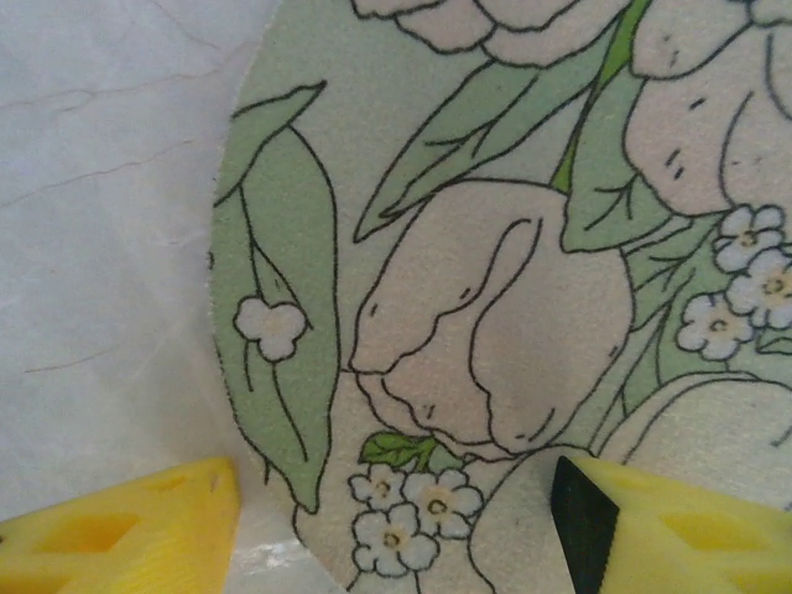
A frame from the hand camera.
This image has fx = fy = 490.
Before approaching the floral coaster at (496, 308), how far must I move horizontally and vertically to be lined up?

Right 0.017 metres, up 0.034 metres.

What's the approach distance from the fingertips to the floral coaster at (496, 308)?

0.006 metres.

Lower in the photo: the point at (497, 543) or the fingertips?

The point at (497, 543).

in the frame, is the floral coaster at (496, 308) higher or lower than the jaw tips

Higher.

